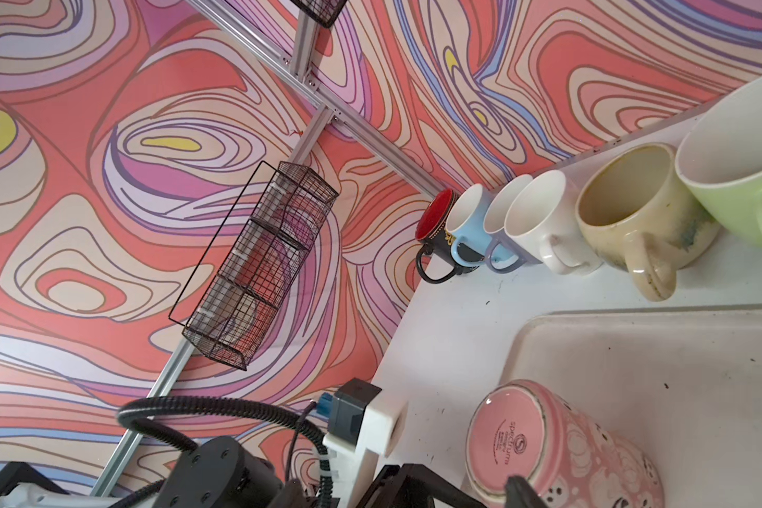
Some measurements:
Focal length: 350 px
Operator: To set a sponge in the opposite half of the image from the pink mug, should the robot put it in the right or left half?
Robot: left
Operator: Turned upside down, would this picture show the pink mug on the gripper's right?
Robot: no
